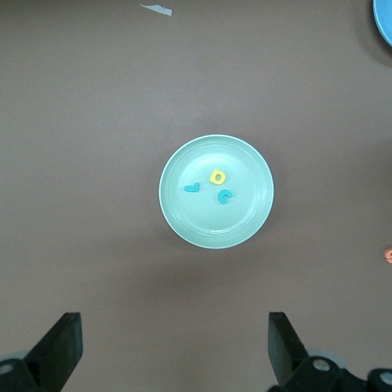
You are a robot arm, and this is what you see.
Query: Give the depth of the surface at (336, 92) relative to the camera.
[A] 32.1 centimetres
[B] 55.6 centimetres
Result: B
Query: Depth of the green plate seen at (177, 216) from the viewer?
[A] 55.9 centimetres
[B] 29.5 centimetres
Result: A
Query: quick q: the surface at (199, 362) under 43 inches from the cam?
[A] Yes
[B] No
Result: A
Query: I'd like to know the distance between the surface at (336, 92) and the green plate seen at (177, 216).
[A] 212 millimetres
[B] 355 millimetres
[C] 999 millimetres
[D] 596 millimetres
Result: B
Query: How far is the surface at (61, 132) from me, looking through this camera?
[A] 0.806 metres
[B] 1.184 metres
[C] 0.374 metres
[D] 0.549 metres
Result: D
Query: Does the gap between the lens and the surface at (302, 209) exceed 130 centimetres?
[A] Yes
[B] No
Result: B
